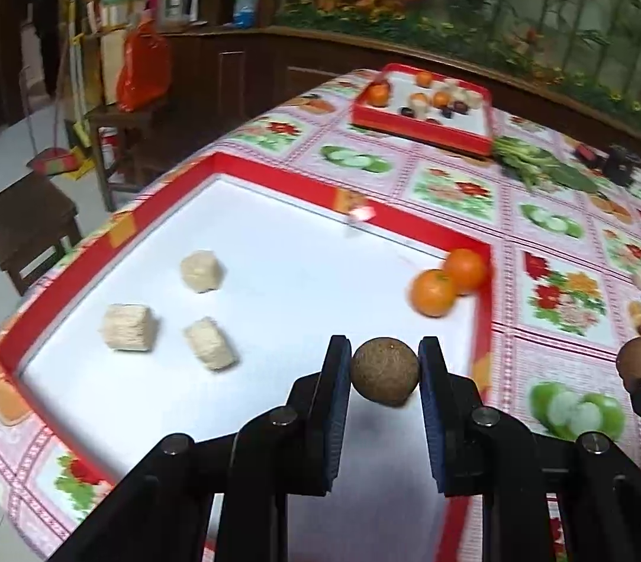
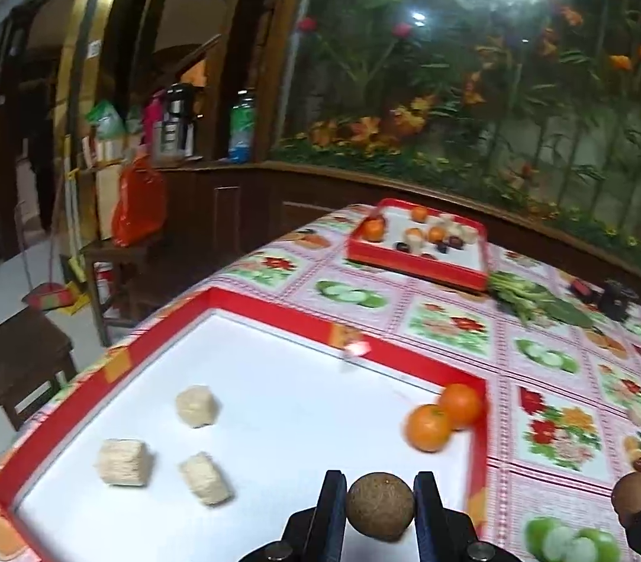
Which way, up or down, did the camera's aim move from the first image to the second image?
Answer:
Up
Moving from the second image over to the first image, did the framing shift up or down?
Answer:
Down
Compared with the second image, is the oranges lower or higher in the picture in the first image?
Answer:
Higher
